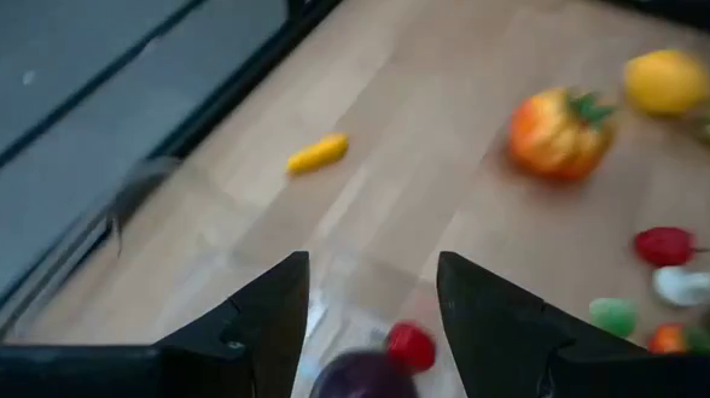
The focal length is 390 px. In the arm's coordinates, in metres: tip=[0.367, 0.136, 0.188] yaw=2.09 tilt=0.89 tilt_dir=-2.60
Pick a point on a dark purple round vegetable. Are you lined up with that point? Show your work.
Dark purple round vegetable: at (364, 385)
Where the gripper would land if lowered straight down: (367, 358)
Offset right in the image ~ -0.003 m
Offset up in the image ~ -0.015 m
Image right, in the arm's axes = (cos(yaw), sin(yaw)) = (cos(2.09), sin(2.09)) = (-0.496, 0.868)
Image up, in the arm's axes = (-sin(yaw), cos(yaw)) = (-0.868, -0.496)
Move = offset right * image right + offset up * image up = -0.003 * (-0.496, 0.868) + (-0.015) * (-0.868, -0.496) = (0.015, 0.005) m
Goal = tip + move = (0.367, 0.136) + (0.015, 0.005) = (0.382, 0.141) m
Length of the move = sqrt(0.015**2 + 0.005**2) = 0.016 m
Lined up (within 0.02 m)? 0.016 < 0.02, so yes
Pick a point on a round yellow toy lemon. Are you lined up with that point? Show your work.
Round yellow toy lemon: at (669, 81)
Where the gripper would land if lowered straight down: (367, 358)
Offset right in the image ~ 0.291 m
Offset up in the image ~ 0.241 m
Image right, in the arm's axes = (cos(yaw), sin(yaw)) = (cos(2.09), sin(2.09)) = (-0.496, 0.868)
Image up, in the arm's axes = (-sin(yaw), cos(yaw)) = (-0.868, -0.496)
Move = offset right * image right + offset up * image up = 0.291 * (-0.496, 0.868) + 0.241 * (-0.868, -0.496) = (-0.354, 0.133) m
Goal = tip + move = (0.367, 0.136) + (-0.354, 0.133) = (0.013, 0.269) m
Length of the move = sqrt((-0.354)**2 + 0.133**2) = 0.378 m
Lined up (within 0.02 m)? 0.378 >= 0.02, so no
